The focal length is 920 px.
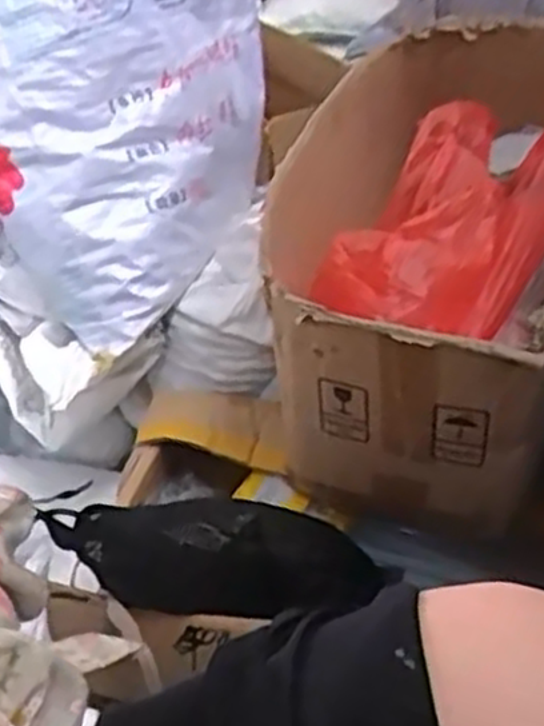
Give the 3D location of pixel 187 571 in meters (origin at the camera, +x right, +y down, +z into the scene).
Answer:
(-0.080, 0.197, 0.850)

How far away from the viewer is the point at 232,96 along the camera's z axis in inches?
40.57

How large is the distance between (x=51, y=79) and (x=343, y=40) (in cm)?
130.6

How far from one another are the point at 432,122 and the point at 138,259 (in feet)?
1.019

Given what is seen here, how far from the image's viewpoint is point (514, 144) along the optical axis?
99.4cm

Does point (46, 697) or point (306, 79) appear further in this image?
point (306, 79)

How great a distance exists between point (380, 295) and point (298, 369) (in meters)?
0.086

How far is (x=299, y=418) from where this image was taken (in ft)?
2.573

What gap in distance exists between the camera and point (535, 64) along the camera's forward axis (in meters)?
0.938

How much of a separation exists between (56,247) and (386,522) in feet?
1.421

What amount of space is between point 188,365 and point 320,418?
0.271 metres

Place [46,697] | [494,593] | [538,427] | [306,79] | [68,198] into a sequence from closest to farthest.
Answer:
[46,697]
[494,593]
[538,427]
[68,198]
[306,79]

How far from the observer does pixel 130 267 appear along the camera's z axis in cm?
93.4

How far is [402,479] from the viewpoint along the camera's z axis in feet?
2.499

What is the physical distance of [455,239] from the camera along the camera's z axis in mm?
769

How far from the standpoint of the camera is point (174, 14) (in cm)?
97.1

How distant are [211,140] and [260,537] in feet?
1.410

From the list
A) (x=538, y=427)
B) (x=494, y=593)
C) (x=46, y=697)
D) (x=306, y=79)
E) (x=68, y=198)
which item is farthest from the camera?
(x=306, y=79)

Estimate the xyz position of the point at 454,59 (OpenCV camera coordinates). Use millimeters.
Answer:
(186, -308, 984)

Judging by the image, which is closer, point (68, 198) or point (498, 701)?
point (498, 701)

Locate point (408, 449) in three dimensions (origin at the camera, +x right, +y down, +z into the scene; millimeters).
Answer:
(109, 70, 733)

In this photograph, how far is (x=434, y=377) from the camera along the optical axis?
659 mm

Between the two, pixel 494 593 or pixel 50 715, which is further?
pixel 494 593
